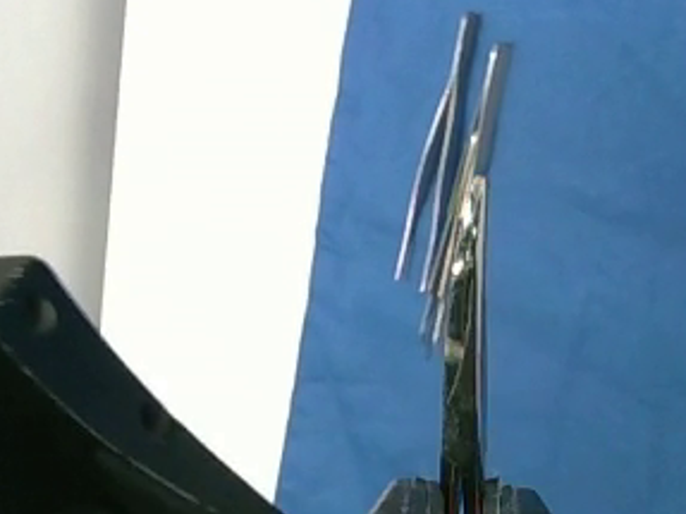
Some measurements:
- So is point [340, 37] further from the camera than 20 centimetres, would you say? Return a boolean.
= True
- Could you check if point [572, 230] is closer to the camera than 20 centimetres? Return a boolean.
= False
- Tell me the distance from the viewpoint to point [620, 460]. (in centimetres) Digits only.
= 38.8
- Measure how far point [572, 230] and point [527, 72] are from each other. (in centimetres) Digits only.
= 7.4
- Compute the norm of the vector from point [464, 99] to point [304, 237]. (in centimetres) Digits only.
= 14.0
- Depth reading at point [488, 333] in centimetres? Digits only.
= 44.5
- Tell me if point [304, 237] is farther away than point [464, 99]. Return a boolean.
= True
